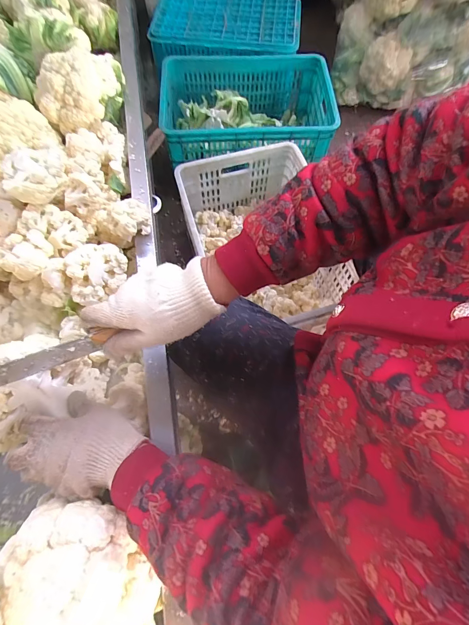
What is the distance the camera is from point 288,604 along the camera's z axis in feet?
0.589

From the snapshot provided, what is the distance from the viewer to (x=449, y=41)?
117.9cm

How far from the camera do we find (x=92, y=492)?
372mm

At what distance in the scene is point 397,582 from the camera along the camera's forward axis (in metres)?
0.129

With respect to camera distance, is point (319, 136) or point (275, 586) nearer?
point (275, 586)

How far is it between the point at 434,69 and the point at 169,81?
99.4cm

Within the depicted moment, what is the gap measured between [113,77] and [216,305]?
604mm

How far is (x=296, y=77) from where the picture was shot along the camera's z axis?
108.1 cm

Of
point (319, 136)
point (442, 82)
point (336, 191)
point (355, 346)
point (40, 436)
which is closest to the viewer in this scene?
point (355, 346)

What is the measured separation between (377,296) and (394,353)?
5.3 cm

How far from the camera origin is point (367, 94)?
128.1 cm

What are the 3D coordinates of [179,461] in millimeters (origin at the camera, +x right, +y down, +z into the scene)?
(-57, 153, 326)

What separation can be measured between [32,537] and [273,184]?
1.019m

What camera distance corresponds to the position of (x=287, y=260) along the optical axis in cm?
31.6

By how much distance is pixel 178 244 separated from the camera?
1.098 metres

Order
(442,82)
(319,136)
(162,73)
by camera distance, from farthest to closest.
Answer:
(442,82) > (162,73) > (319,136)

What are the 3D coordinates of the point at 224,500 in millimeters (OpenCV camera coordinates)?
(-10, 175, 296)

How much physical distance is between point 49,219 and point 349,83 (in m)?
1.310

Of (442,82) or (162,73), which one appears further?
(442,82)

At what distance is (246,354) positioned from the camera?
1.420 ft

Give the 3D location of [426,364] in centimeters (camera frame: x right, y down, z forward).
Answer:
(11.2, 3.0, 18.4)

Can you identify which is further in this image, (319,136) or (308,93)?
(308,93)

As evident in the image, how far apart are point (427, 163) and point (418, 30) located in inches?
55.17
